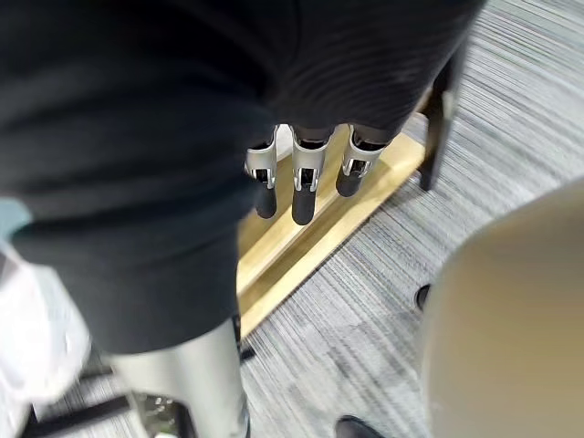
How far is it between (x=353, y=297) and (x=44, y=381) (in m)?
0.477

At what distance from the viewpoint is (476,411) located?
0.147 m

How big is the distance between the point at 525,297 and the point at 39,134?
0.630 feet

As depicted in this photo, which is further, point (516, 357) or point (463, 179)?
point (463, 179)

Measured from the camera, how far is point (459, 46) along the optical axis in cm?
21.2

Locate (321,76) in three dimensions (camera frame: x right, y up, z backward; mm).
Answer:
(8, 35, -62)

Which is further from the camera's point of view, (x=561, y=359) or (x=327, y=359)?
(x=327, y=359)

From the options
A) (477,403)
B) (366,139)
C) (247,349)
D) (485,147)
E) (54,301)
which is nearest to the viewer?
(366,139)

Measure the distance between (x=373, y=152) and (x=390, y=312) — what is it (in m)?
0.459

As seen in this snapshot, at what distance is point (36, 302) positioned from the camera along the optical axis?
0.205 metres

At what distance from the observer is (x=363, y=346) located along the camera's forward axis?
1.744 ft

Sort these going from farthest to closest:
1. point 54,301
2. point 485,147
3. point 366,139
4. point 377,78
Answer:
point 485,147 > point 54,301 > point 366,139 > point 377,78

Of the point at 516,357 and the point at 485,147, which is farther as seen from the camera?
the point at 485,147

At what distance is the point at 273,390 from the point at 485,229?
557 mm

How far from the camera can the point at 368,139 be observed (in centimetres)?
12.1

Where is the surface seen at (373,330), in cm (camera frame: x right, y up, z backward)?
(17.2, -19.3, -53.0)

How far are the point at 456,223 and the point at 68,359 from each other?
57.7cm

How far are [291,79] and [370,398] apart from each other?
0.589 m

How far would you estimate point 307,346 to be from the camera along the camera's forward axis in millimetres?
574

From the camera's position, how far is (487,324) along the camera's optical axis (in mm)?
147

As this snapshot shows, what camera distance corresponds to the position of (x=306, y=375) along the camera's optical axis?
564 millimetres

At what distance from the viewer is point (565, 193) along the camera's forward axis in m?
0.146

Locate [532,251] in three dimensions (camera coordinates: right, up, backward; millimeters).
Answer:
(131, -11, -144)
